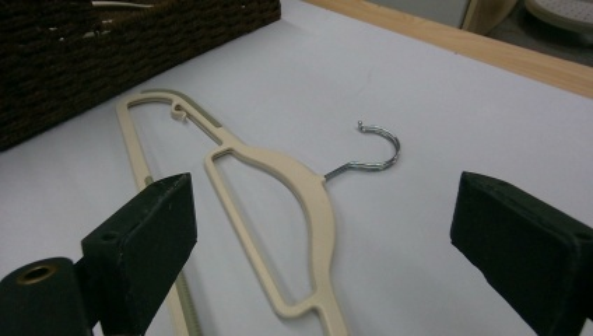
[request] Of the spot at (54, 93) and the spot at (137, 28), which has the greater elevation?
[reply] spot at (137, 28)
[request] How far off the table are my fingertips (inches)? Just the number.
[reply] 4.0
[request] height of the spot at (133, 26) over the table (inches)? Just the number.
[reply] 2.5
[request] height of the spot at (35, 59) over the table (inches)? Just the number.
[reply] 2.7
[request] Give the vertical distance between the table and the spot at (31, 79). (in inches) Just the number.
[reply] 2.1
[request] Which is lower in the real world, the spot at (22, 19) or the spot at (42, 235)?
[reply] spot at (42, 235)
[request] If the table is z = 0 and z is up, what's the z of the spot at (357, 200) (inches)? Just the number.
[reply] 0.0
